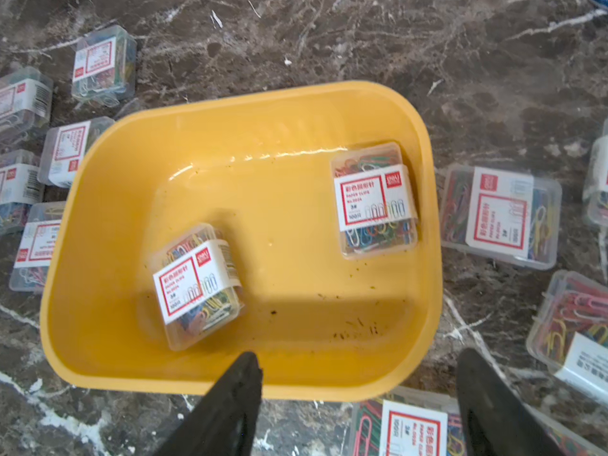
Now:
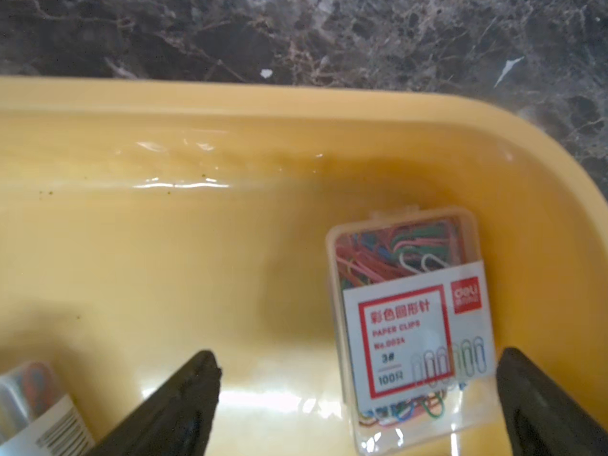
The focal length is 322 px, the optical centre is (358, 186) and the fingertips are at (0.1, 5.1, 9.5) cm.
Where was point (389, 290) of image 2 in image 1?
[354, 177]
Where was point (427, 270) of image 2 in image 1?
[374, 170]
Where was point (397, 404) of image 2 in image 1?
[359, 229]
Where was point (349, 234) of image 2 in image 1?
[341, 161]
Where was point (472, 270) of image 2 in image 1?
[396, 168]
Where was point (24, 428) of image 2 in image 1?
[214, 239]
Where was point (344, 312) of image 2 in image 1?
[335, 188]
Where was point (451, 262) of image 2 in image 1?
[386, 166]
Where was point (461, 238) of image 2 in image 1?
[393, 157]
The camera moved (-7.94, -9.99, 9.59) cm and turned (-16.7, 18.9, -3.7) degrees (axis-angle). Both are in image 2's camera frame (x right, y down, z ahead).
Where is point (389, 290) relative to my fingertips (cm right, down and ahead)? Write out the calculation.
Match in image 1: (354, 177)
Lens distortion: small
Corrected for the turn = (354, 177) rotated by (16.7, -18.9, 3.7) degrees = (243, 71)
Parallax in y = 71 - 290 = -219 px
Pixels from centre = 71 - 186 = -115 px
Depth = (focal length * move down - pixels from centre * move ahead) / parallax = (322 * (-9.99) - (-115) * 9.59) / (-219) = (-3216.78 - (-1102.85)) / (-219) = -2113.93 / (-219) = 9.7 cm
Right of the camera ~ 0.9 cm
Down from the camera ~ 2.9 cm
Offset = (right, down, depth) - fingertips = (0.9, 2.9, 9.7) - (0.1, 5.1, 9.5) = (0.8, -2.2, 0.2) cm
Would the fingertips close on that exact spot? no
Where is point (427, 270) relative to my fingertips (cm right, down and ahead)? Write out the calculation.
Match in image 1: (374, 170)
Lens distortion: small
Corrected for the turn = (374, 170) rotated by (16.7, -18.9, 3.7) degrees = (267, 66)
Parallax in y = 66 - 270 = -204 px
Pixels from centre = 66 - 186 = -120 px
Depth = (focal length * move down - pixels from centre * move ahead) / parallax = (322 * (-9.99) - (-120) * 9.59) / (-204) = (-3216.78 - (-1150.8)) / (-204) = -2065.98 / (-204) = 10.1 cm
Right of the camera ~ 2.2 cm
Down from the camera ~ 2.4 cm
Offset = (right, down, depth) - fingertips = (2.2, 2.4, 10.1) - (0.1, 5.1, 9.5) = (2.1, -2.7, 0.6) cm
Would the fingertips close on that exact spot? no
